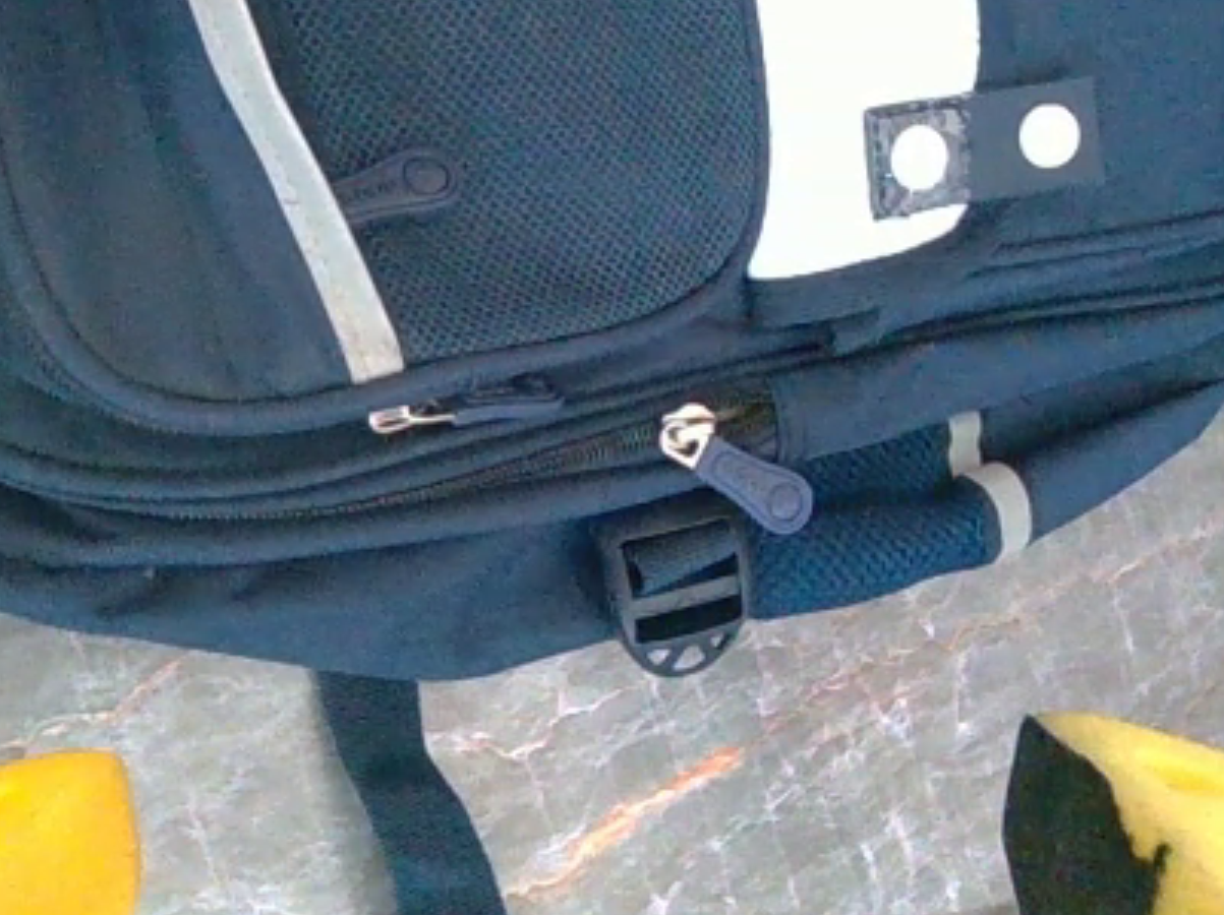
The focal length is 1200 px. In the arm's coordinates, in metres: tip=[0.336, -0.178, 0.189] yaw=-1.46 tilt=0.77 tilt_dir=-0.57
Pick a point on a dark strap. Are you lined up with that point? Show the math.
Dark strap: pixel (410, 852)
Going straight down, the gripper lands at: (177, 619)
Error right in the picture: about 0.057 m
Error up in the picture: about -0.057 m
Picture right, in the arm's axes = (cos(yaw), sin(yaw)) = (cos(-1.46), sin(-1.46)) = (0.111, -0.994)
Picture up, in the arm's axes = (-sin(yaw), cos(yaw)) = (0.994, 0.111)
Move = error right * picture right + error up * picture up = 0.057 * (0.111, -0.994) + (-0.057) * (0.994, 0.111) = (-0.050, -0.063) m
Target = tip + move = (0.336, -0.178) + (-0.050, -0.063) = (0.286, -0.241) m
Distance to move = sqrt((-0.050)^2 + (-0.063)^2) = 0.080 m
Lined up (within 0.02 m)? 0.080 >= 0.02, so no
